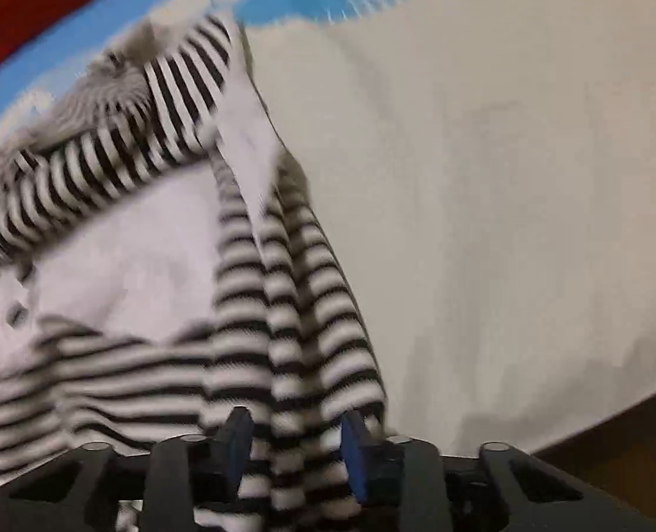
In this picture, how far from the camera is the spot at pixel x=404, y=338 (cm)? About 21 cm.
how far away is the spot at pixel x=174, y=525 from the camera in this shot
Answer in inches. About 2 in.
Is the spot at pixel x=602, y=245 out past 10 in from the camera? No.
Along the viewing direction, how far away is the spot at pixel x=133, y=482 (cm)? About 8 cm.
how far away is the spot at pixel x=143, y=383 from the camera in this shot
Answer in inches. About 9 in.
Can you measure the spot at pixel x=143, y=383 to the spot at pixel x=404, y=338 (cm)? About 14 cm.
